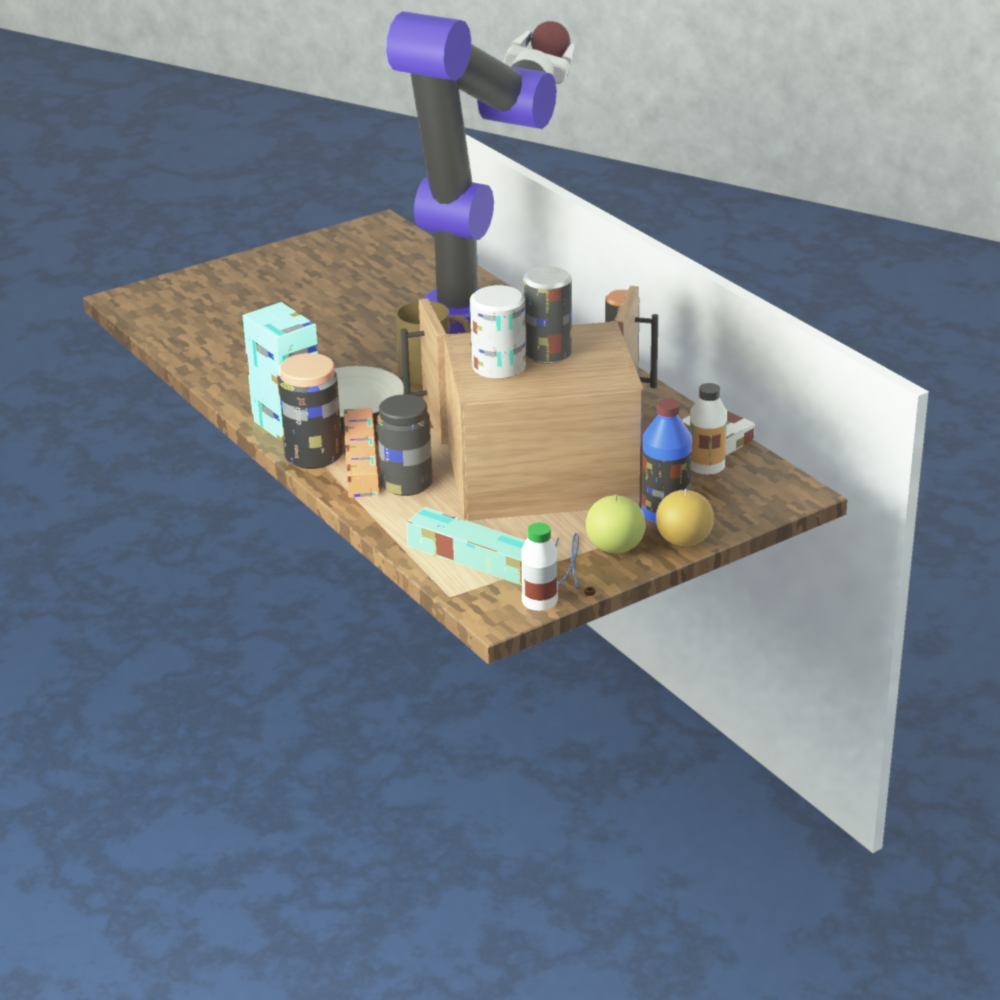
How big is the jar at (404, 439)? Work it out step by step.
Physical size ≈ 14.3 cm
Edges: (402, 394), (408, 495)
Apparent size = √((408 − 402)² + (495 − 394)²) = 101 px
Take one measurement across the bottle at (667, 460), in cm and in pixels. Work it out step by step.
Physical size ≈ 6.4 cm
Edges: (643, 459), (690, 461)
Apparent size = √((690 − 643)² + (461 − 459)²) = 47 px
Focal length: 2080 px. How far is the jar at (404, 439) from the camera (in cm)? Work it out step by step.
Depth = focal length × physical size / apparent size = 2080 × 14.3 / 101 = 294.5 cm
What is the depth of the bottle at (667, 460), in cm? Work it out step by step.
Depth = focal length × physical size / apparent size = 2080 × 6.4 / 47 = 283.2 cm
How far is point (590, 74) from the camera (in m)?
5.678
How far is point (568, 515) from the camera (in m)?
2.892
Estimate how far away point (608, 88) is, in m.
5.668
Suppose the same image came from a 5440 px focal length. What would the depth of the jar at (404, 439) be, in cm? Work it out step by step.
Depth = focal length × physical size / apparent size = 5440 × 14.3 / 101 = 770.2 cm
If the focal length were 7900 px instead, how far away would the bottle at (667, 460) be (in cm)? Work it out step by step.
Depth = focal length × physical size / apparent size = 7900 × 6.4 / 47 = 1075.7 cm
